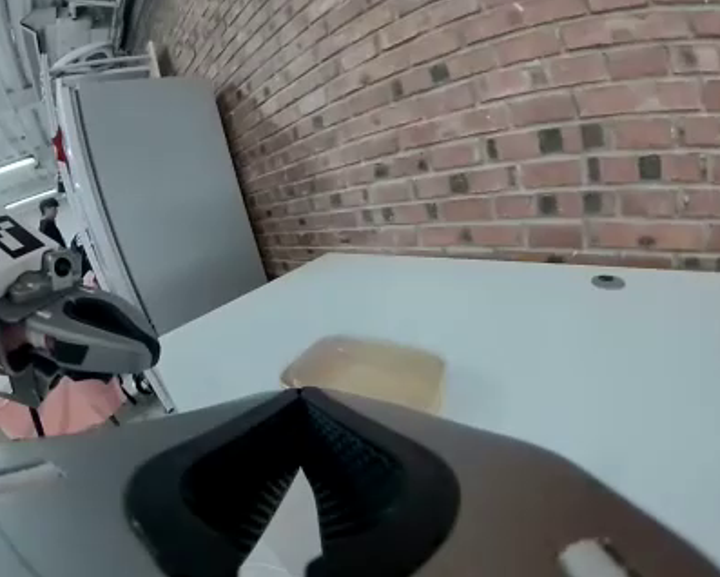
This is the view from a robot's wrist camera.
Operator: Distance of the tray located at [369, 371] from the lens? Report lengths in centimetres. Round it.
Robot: 30
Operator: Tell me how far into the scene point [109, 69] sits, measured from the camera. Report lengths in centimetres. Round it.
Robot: 74
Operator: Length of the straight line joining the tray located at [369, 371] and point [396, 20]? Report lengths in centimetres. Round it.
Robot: 68
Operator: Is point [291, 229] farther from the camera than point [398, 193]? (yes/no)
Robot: yes
